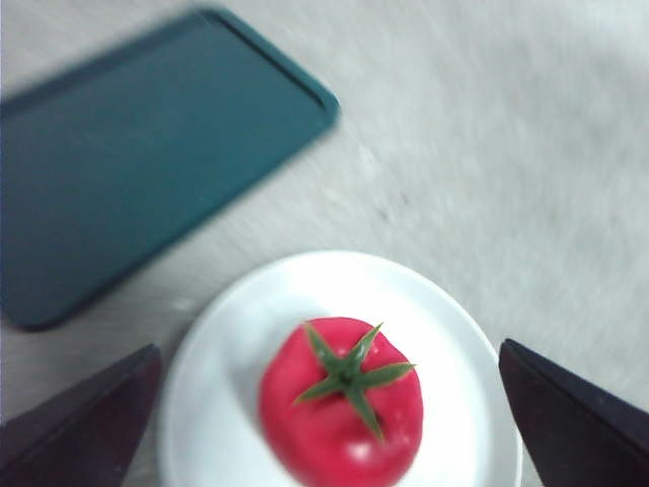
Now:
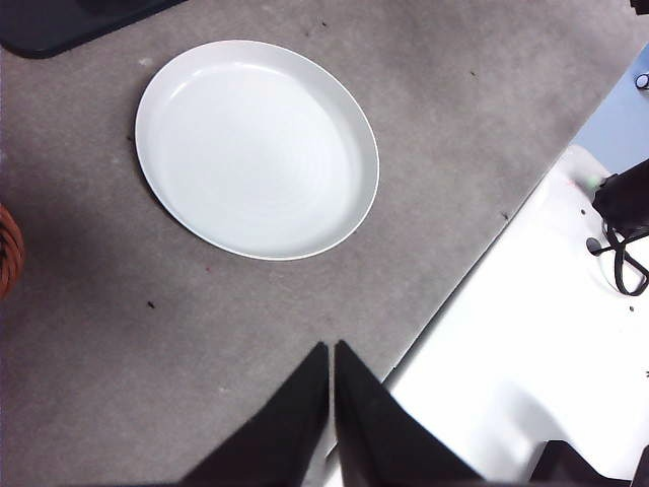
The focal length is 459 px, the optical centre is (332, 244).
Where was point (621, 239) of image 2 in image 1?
out of view
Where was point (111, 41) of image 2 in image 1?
[139, 285]
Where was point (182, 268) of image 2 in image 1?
out of view
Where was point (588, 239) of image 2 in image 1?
out of view
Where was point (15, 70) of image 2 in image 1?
[18, 354]
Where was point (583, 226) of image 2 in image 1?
out of view
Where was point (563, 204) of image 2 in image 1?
out of view
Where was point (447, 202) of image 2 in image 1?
hidden
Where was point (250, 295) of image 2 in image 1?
out of view
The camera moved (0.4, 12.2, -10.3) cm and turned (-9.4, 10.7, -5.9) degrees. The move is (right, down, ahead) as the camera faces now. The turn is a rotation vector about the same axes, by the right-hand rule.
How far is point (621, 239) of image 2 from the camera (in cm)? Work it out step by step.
In image 1: out of view, so can't triangulate
Depth ≈ 48.8 cm
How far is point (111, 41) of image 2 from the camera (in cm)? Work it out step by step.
In image 1: (139, 285)
Lens distortion: small
With the camera's turn undone = (139, 285) rotated by (9.4, -10.7, 5.9) degrees = (28, 183)
Disparity in y = 183 - 41 = 142 px
Pixels from centre = 183 - 244 = -61 px
Depth = (focal length · move down - pixels from centre · move ahead) / disparity = (459 · 12.2 - (-61) · (-10.3)) / 142 = (5599.8 - 628.3) / 142 = 4971.5 / 142 = 35.0 cm
